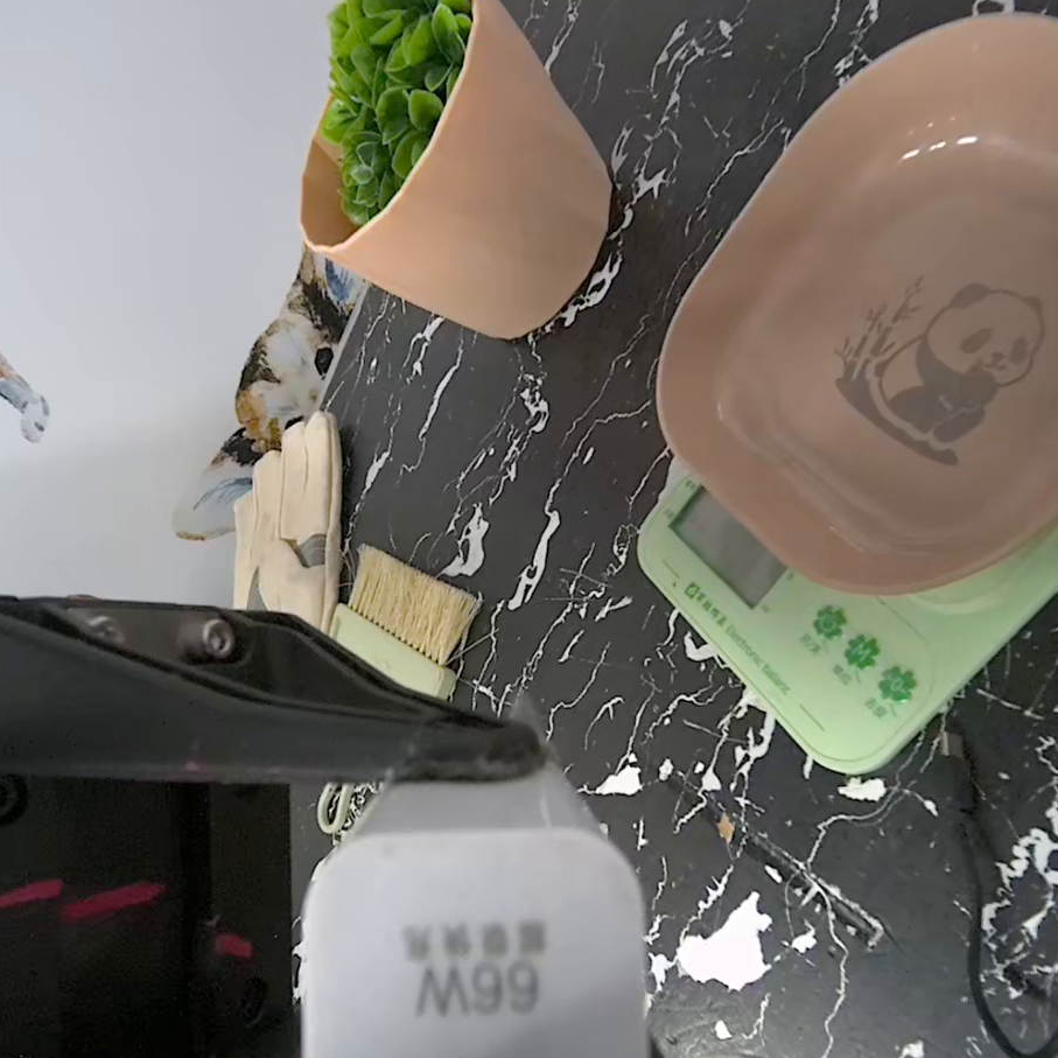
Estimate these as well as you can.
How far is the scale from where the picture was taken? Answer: Around 259 millimetres.
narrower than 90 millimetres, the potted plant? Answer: Nope.
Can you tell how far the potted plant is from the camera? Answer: About 344 millimetres from the camera.
